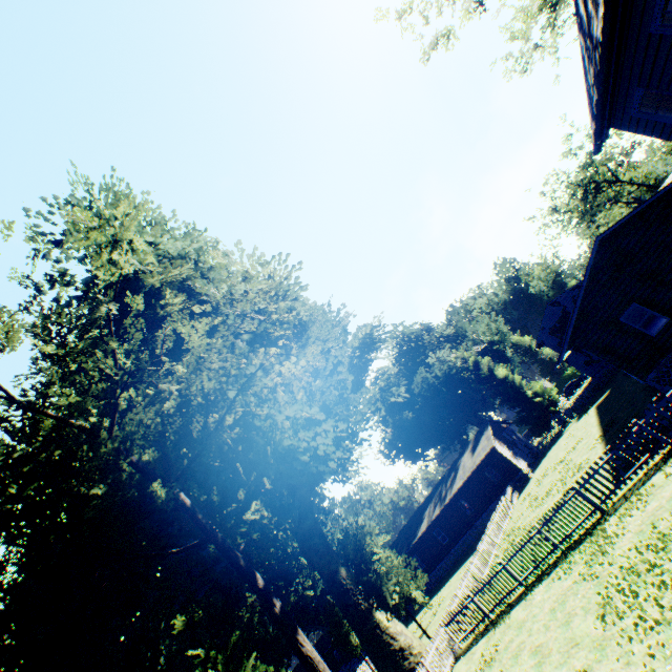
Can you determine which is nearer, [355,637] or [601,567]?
[601,567]

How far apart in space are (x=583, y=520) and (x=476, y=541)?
2716 cm

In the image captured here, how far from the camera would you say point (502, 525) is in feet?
88.7

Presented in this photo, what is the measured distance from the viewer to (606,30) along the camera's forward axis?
539 cm

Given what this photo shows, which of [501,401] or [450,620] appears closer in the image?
[450,620]

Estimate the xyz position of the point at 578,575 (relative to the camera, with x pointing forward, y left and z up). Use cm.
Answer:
(1145, -824, -817)

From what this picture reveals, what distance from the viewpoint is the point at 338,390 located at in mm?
23172

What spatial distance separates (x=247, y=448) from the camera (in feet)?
56.4

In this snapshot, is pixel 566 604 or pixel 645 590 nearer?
pixel 645 590

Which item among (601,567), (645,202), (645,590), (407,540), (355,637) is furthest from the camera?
(407,540)

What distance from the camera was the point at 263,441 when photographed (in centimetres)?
1684

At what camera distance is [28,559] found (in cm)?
1123

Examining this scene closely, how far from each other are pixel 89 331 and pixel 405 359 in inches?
2261

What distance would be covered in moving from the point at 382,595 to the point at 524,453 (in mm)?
26947

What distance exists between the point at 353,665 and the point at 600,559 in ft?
191

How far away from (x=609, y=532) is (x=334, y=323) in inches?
1213

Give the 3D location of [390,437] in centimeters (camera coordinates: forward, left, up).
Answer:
(5434, -875, -1639)

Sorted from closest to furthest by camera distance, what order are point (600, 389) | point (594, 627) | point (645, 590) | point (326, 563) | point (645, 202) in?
1. point (645, 590)
2. point (594, 627)
3. point (645, 202)
4. point (326, 563)
5. point (600, 389)

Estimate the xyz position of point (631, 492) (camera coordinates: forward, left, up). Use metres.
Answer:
(12.18, -10.71, -5.69)

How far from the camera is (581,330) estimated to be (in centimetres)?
1822

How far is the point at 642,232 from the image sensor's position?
55.2ft

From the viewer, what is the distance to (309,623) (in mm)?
52094

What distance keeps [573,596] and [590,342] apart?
12354mm
